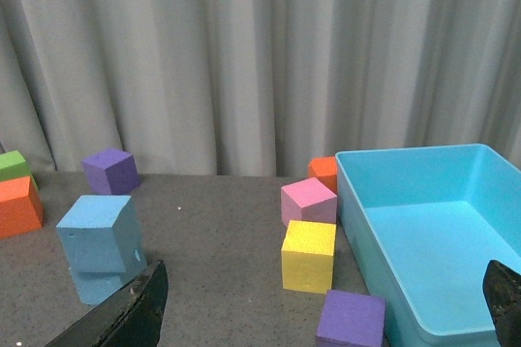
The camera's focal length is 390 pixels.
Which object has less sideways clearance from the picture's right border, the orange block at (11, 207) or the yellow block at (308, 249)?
The yellow block.
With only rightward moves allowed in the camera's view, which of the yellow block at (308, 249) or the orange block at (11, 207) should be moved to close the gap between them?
The orange block.
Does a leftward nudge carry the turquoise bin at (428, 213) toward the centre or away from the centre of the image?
Toward the centre.
